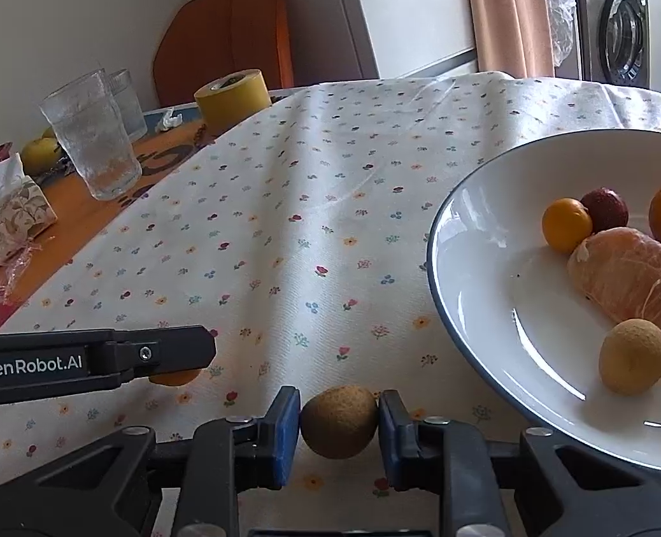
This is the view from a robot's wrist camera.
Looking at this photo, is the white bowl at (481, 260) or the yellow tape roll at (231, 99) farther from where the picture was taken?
the yellow tape roll
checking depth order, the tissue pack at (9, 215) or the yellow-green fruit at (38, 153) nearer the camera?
the tissue pack
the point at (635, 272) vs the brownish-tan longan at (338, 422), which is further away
the point at (635, 272)
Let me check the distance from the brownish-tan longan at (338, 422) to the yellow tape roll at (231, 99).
43.2 cm
